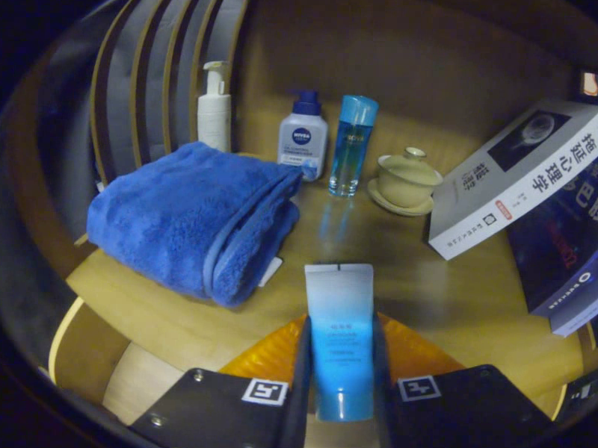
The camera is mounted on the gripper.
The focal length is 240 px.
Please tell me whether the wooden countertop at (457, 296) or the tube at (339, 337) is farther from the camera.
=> The wooden countertop
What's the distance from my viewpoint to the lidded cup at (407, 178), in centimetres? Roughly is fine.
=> Approximately 23 cm
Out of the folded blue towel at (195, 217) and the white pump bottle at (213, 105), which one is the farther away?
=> The white pump bottle
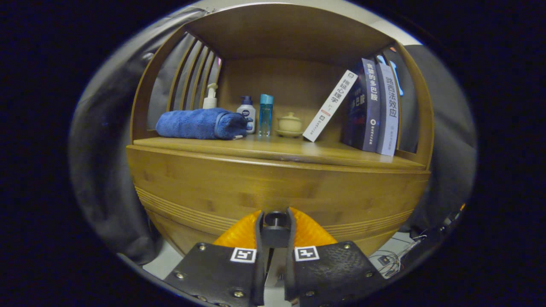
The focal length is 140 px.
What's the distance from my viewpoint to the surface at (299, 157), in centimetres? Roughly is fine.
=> Approximately 14 cm
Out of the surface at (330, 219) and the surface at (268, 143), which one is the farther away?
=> The surface at (268, 143)
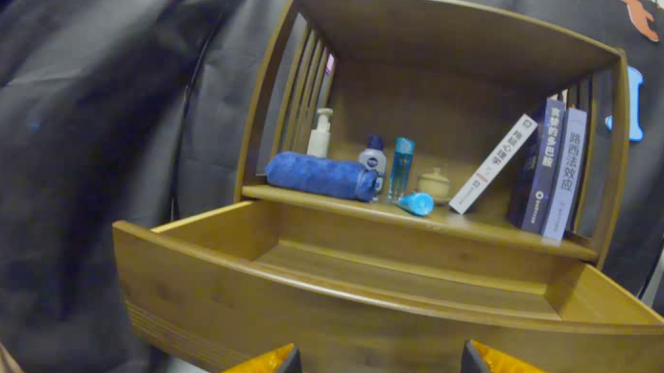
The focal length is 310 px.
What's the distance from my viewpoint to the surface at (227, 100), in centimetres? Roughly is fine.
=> Approximately 77 cm
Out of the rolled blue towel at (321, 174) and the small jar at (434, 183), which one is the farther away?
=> The small jar
